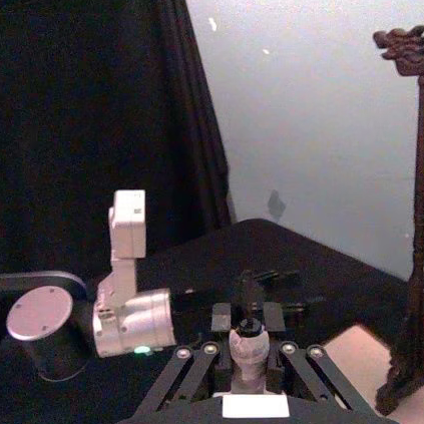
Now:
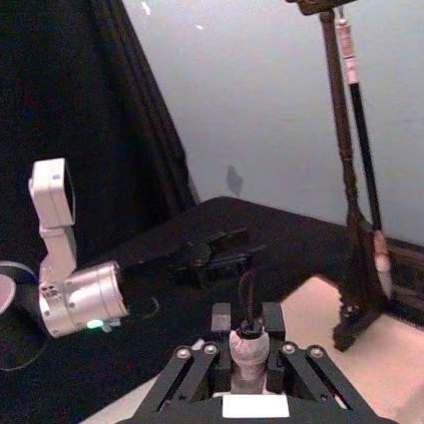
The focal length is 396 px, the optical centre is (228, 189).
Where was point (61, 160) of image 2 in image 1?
[141, 193]
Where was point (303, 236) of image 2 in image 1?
[344, 277]
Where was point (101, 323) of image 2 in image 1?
[148, 349]
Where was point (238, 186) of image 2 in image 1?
[278, 212]
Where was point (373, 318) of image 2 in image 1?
[419, 384]
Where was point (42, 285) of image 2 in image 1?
[100, 306]
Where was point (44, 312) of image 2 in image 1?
[96, 332]
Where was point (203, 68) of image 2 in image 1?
[263, 92]
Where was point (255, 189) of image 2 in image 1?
[296, 219]
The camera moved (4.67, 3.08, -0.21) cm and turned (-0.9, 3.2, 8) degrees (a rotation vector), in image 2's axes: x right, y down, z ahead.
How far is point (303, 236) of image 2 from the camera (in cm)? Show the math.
Same point in image 1: (344, 277)
Lens distortion: small
Corrected for the turn = (344, 277) rotated by (0.9, -3.2, -8) degrees = (331, 254)
Parallax in x = 331 - 303 = 28 px
Pixels from centre = 331 - 228 = 103 px
Depth = (focal length · move right - pixels from centre · move ahead) / parallax = (396 · 4.67 - 103 · (-0.21)) / 28 = (1849.32 - (-21.63)) / 28 = 1870.95 / 28 = 66.8 cm
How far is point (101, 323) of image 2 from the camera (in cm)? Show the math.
Same point in image 1: (148, 349)
Lens distortion: small
Corrected for the turn = (148, 349) rotated by (0.9, -3.2, -8) degrees = (148, 355)
Parallax in x = 148 - 101 = 47 px
Pixels from centre = 148 - 228 = -80 px
Depth = (focal length · move right - pixels from centre · move ahead) / parallax = (396 · 4.67 - (-80) · (-0.21)) / 47 = (1849.32 - 16.8) / 47 = 1832.52 / 47 = 39.0 cm
